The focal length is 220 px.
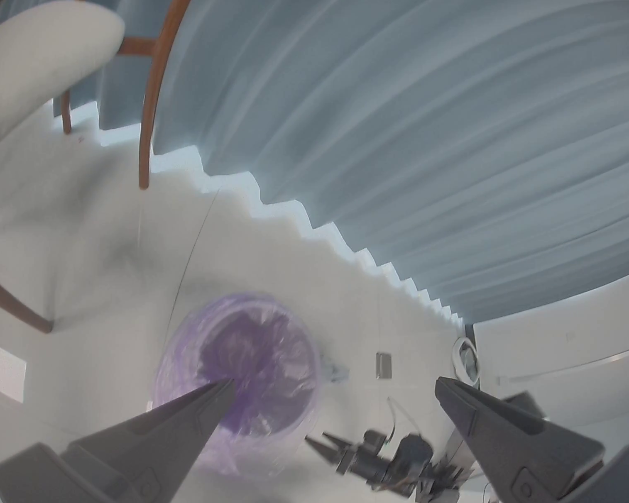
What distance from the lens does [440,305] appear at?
4.524 feet

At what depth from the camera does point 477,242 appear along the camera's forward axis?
76.6 cm

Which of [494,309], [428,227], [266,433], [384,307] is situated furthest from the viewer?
[494,309]

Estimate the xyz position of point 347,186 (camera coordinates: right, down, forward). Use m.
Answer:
(0.102, -0.203, 0.662)

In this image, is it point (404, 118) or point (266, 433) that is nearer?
point (266, 433)

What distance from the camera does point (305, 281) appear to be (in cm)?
74.9

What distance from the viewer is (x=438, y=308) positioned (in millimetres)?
1365

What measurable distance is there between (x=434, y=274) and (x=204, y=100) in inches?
46.61

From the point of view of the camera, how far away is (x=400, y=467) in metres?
0.207

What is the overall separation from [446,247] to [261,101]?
2.822 ft

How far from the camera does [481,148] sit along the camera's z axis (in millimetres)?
473

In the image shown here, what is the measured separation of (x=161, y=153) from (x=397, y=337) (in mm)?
1183

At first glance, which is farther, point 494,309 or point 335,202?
point 494,309

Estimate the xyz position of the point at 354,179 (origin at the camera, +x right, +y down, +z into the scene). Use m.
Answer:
(0.120, -0.220, 0.639)

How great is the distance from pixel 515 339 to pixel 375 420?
1.510 metres

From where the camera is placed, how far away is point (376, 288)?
982 millimetres

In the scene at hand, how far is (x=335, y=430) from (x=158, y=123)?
1.026 metres

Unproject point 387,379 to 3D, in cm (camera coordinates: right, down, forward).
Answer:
(31.1, 54.1, 78.5)

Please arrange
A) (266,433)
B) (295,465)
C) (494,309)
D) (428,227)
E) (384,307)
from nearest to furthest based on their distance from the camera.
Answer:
(266,433)
(295,465)
(428,227)
(384,307)
(494,309)

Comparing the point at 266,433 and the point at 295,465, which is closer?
the point at 266,433

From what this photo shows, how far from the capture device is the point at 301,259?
2.550 feet

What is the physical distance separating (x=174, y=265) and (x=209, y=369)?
1.086 ft

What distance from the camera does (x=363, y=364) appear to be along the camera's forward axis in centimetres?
74.3
